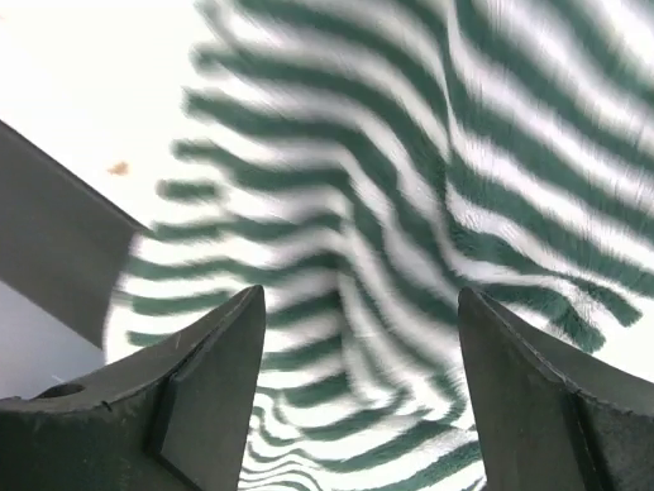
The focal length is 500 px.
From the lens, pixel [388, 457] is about 9.4 in away.
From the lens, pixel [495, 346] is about 4.1 in away.
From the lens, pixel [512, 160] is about 6.3 in away.
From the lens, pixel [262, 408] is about 9.7 in away.
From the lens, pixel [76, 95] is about 8.8 in away.
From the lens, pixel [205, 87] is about 7.6 in away.
